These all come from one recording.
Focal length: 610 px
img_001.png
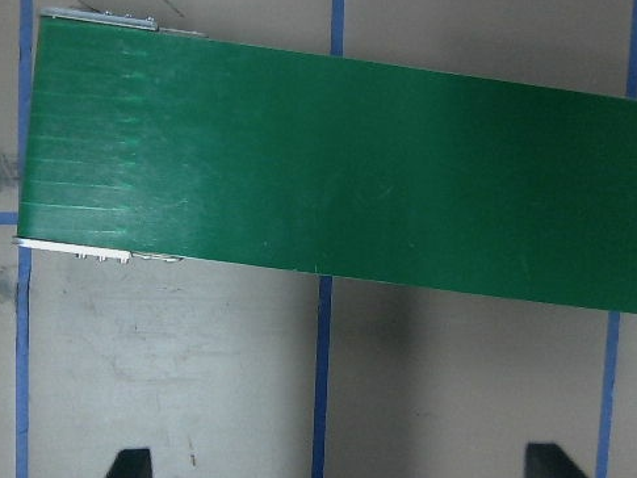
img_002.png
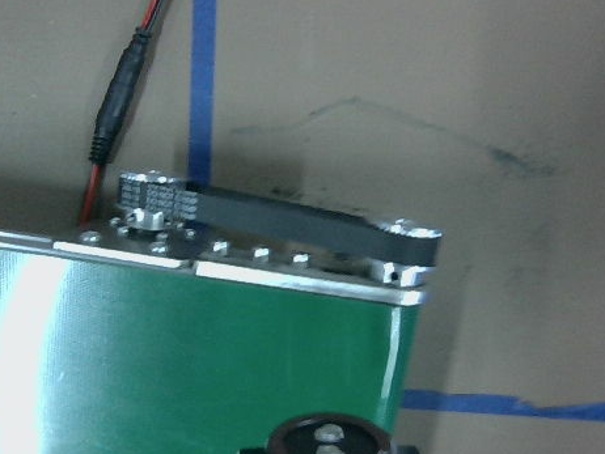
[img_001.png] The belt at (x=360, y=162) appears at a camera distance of 425 mm.
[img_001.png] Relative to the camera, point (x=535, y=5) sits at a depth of 495 mm.
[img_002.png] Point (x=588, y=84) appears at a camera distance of 262 mm.
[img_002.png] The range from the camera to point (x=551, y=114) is 265 mm.
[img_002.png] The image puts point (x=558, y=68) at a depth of 261 mm.
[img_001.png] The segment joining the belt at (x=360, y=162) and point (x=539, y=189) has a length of 129 mm.
